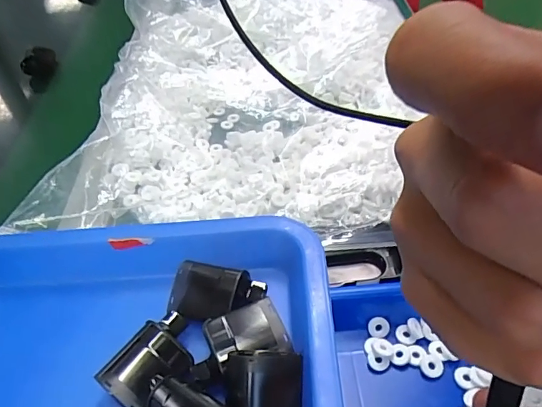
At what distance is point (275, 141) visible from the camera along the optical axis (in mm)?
424

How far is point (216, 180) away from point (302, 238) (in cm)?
13.9

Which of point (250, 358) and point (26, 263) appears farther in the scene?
point (26, 263)

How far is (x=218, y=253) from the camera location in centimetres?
30.3

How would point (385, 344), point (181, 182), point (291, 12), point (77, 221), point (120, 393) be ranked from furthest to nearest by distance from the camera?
point (291, 12)
point (181, 182)
point (77, 221)
point (385, 344)
point (120, 393)

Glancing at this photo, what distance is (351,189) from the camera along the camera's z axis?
369mm

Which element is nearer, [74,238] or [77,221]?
[74,238]

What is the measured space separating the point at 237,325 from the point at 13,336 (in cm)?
15.8

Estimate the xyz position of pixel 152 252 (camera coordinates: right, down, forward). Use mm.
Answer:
(-79, 33, 299)

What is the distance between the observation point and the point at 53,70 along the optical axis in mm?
631

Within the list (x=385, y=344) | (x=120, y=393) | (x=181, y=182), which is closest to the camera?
(x=120, y=393)

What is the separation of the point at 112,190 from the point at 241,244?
0.166 m

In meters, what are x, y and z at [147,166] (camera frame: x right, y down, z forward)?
(-0.114, -0.034, 0.421)

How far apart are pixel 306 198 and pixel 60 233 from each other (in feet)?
0.620

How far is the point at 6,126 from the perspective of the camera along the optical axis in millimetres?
1012

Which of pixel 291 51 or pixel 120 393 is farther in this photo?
pixel 291 51

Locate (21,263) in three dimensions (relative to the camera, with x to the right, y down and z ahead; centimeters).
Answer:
(-16.9, 4.1, 30.3)

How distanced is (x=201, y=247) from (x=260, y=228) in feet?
0.138

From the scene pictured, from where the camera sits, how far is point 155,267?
304 mm

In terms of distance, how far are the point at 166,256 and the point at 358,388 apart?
0.483 ft

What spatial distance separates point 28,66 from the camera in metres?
0.612

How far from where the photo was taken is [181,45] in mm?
510

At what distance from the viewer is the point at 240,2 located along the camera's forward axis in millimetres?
567
